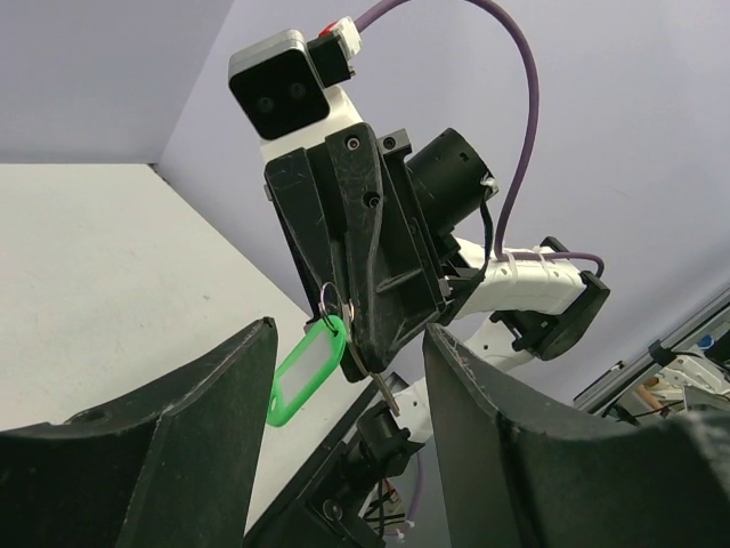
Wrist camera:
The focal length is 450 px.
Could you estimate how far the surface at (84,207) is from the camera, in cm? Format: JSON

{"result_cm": 77.2}

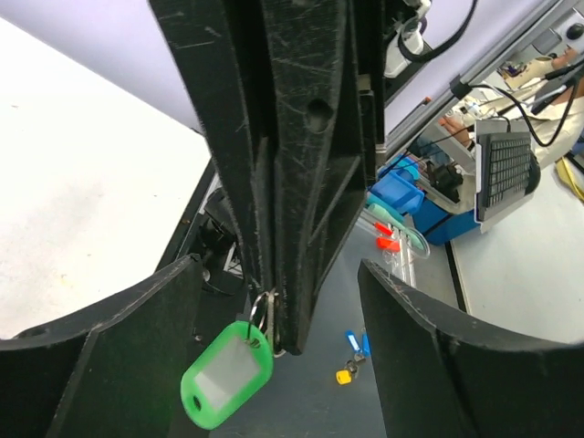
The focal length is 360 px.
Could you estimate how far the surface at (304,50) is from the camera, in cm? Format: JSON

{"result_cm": 8.7}

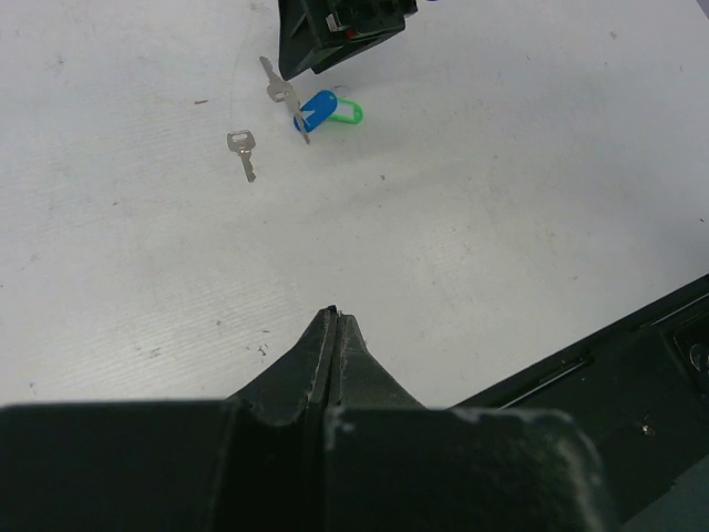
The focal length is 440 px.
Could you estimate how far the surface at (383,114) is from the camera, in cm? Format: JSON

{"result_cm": 44.5}

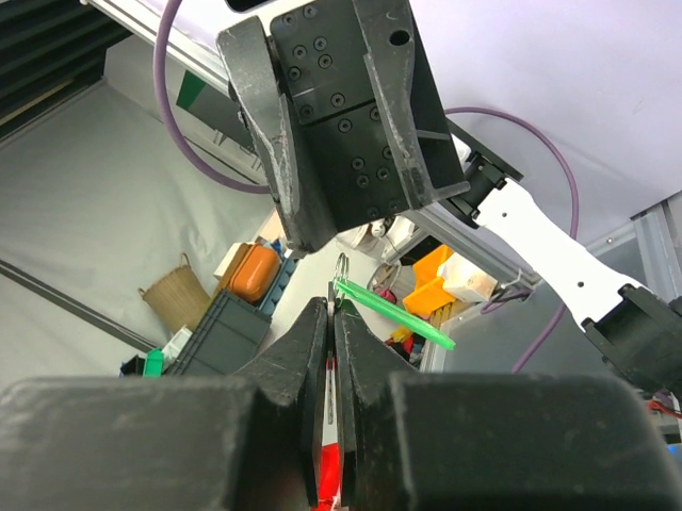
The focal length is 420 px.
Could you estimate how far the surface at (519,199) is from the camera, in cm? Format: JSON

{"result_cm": 48.3}

